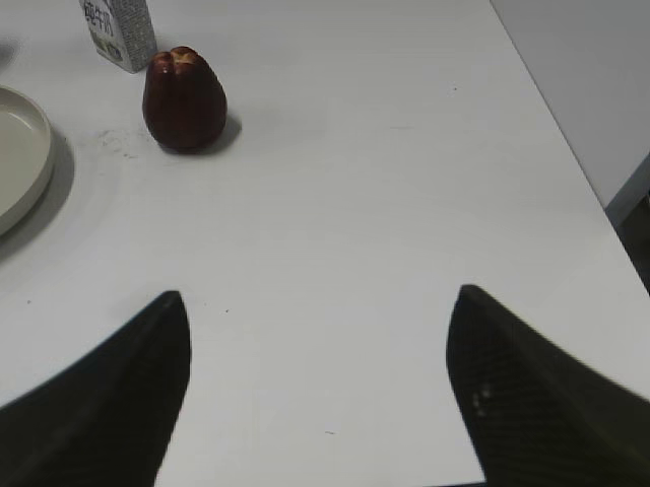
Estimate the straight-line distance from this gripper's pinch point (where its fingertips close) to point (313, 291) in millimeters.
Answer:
253

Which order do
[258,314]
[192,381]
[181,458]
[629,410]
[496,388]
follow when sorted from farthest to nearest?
[258,314] > [192,381] > [181,458] > [496,388] > [629,410]

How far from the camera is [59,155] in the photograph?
45.7 cm

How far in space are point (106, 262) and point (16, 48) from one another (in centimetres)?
32.7

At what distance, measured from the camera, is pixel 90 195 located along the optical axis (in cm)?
42.9

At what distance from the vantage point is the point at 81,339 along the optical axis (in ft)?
1.148

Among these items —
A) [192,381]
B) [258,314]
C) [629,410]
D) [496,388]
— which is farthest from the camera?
[258,314]

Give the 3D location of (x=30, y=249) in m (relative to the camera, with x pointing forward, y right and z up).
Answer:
(0.396, -0.233, -0.019)

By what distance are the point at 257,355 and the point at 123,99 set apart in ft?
1.021

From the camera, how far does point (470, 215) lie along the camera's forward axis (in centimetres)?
41.8

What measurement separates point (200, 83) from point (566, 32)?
0.362 m

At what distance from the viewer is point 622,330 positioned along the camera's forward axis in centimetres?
35.6

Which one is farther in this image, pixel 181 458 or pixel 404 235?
pixel 404 235

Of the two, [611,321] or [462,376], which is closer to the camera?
[462,376]

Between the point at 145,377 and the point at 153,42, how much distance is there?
20.19 inches

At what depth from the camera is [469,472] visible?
0.978ft

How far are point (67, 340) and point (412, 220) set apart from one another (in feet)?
0.896

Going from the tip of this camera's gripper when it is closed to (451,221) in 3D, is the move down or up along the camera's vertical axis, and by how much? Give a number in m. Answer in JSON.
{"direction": "up", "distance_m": 0.028}

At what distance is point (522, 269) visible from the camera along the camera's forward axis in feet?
1.265

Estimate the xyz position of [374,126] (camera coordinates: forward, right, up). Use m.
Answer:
(0.483, 0.046, 0.096)

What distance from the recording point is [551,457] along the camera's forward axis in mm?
78

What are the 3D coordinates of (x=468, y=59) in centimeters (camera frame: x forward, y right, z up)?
(54.6, 15.4, 18.1)

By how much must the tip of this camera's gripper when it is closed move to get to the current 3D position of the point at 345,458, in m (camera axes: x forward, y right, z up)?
(0.182, 0.012, -0.116)

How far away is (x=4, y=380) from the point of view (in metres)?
0.333

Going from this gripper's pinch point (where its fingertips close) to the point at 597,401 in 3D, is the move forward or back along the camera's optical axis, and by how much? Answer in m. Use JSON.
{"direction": "back", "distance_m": 0.046}

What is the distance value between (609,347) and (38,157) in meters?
0.480
